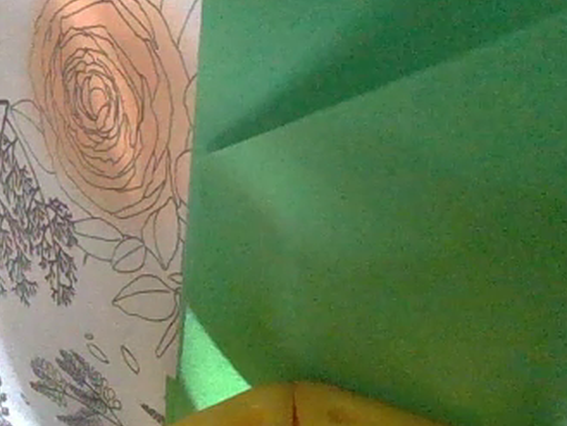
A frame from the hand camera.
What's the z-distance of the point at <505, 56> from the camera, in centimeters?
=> 6.0 cm
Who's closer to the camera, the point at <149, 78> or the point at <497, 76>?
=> The point at <497, 76>
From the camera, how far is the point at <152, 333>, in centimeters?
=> 11.6 cm
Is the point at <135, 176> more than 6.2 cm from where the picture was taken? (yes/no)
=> Yes
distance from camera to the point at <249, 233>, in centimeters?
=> 8.7 cm
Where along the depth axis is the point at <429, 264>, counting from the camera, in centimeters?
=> 7.2 cm
